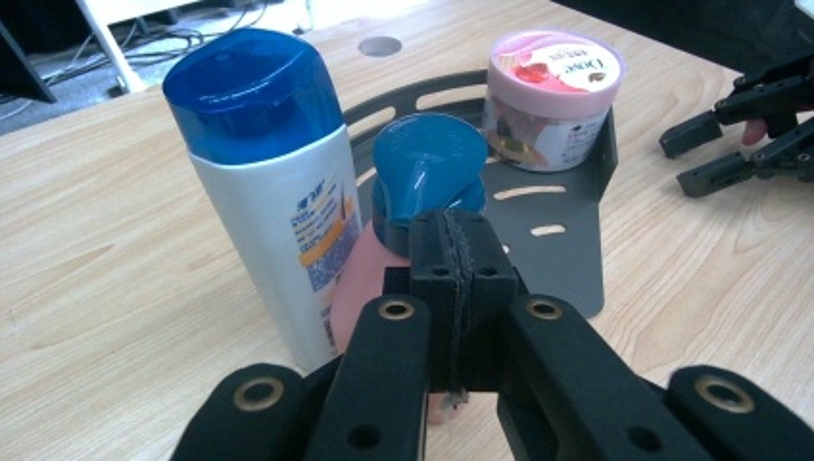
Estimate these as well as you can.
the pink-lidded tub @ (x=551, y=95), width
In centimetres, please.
About 8.6 centimetres
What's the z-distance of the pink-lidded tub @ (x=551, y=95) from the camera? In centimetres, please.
About 27.5 centimetres
